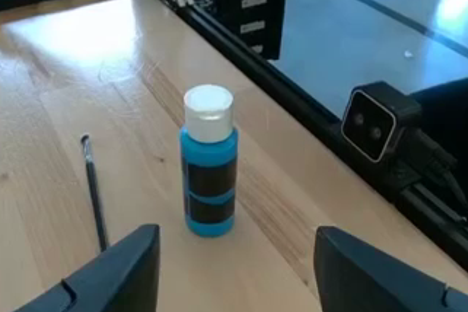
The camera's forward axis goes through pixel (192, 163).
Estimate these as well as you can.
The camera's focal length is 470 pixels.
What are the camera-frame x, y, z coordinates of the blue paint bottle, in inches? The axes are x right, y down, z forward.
(0.4, -0.7, 10.1)
